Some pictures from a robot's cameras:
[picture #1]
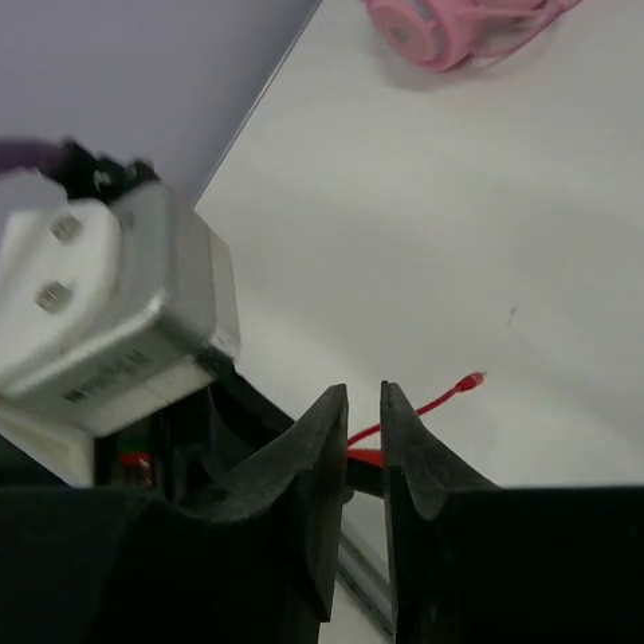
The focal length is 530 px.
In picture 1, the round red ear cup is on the right.
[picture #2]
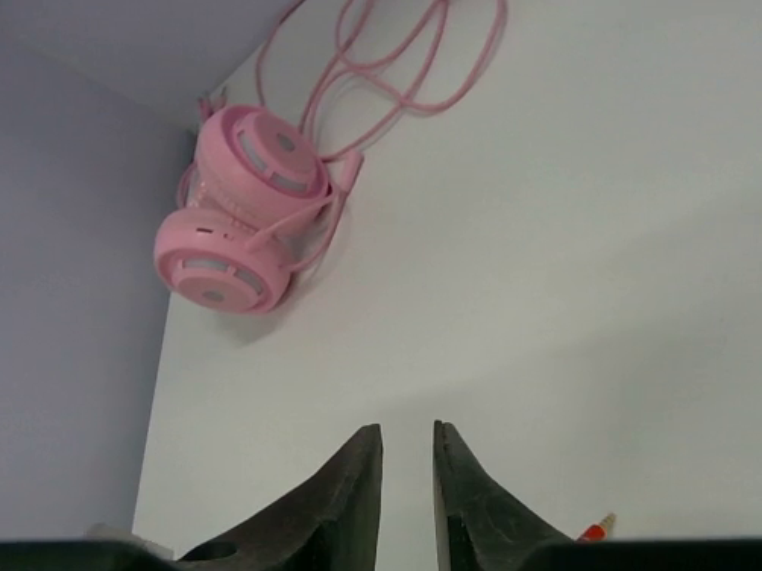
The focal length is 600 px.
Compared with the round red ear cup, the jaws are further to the right in the image.
